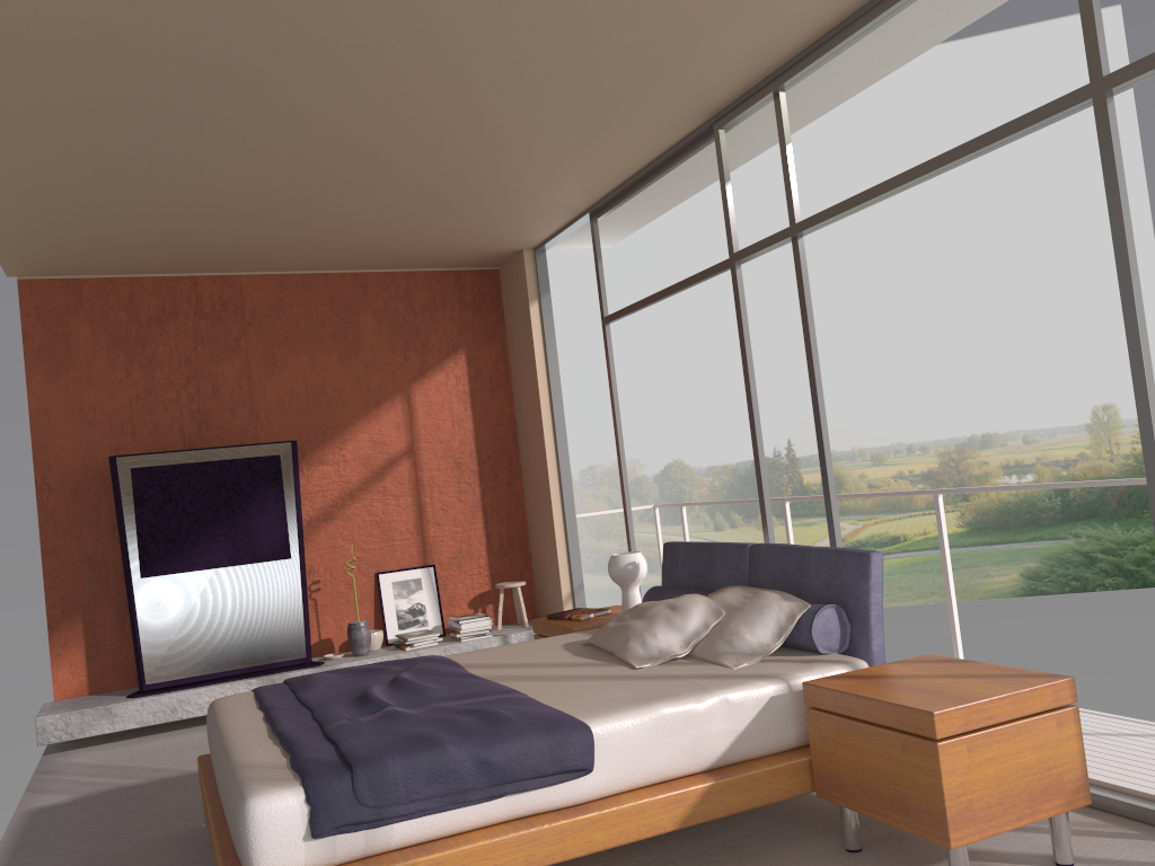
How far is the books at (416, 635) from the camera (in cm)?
734.1
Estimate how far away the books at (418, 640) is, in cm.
733.6
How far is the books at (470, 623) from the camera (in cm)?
747.6
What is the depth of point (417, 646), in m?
7.321
